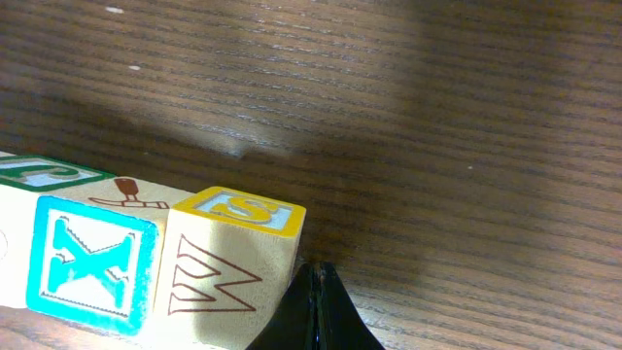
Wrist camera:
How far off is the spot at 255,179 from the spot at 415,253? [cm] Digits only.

5.5

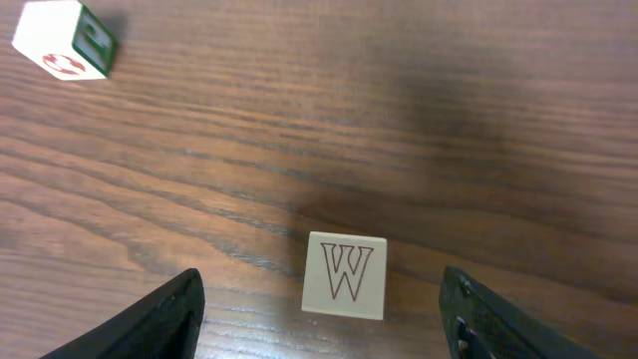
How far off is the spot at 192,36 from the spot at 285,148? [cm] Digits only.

9.5

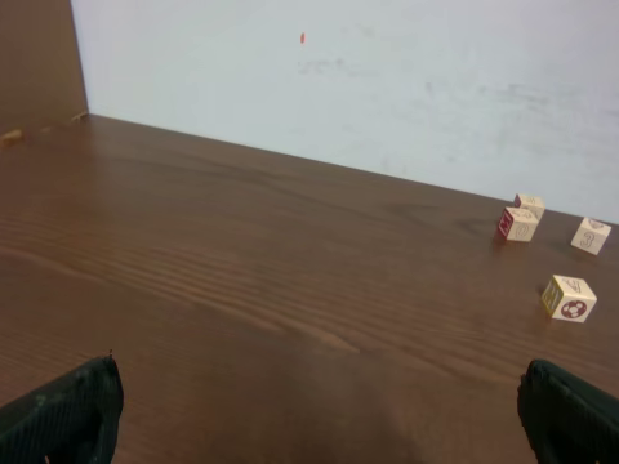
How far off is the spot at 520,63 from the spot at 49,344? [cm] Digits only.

56.4

